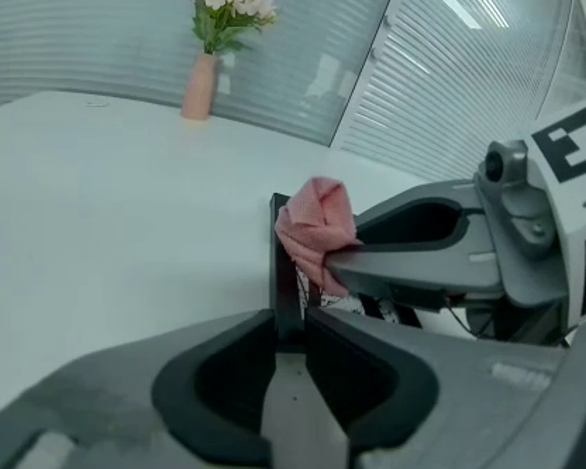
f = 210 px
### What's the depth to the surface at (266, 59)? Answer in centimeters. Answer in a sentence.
In this image, the depth of the surface at (266, 59) is roughly 37 centimeters.

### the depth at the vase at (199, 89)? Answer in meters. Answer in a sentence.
The distance between the lens and the vase at (199, 89) is 0.31 meters.

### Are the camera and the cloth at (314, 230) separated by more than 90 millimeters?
yep

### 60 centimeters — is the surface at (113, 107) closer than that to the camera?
yep

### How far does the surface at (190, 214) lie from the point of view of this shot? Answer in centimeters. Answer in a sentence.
The surface at (190, 214) appears at a camera distance of 17 centimeters.

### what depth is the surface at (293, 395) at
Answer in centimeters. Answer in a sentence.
The distance between the lens and the surface at (293, 395) is 10 centimeters.

